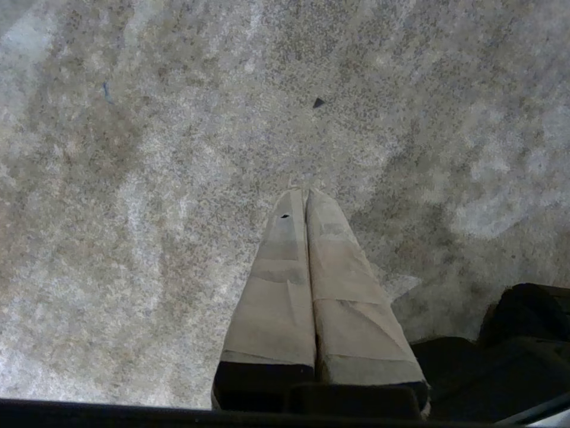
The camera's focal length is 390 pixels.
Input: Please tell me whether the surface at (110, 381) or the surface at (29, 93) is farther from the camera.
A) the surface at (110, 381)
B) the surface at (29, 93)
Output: A
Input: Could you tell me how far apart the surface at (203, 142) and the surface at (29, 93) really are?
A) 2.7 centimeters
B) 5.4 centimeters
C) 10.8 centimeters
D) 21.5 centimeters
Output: D
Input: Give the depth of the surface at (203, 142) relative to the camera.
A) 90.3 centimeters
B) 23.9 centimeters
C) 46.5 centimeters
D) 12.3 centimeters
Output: C
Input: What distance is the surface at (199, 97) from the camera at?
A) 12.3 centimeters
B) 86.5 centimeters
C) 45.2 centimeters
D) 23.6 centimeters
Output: C
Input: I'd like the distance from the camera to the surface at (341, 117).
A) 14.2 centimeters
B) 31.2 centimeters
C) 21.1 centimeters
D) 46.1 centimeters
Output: D
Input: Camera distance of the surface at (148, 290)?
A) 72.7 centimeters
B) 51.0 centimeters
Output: B
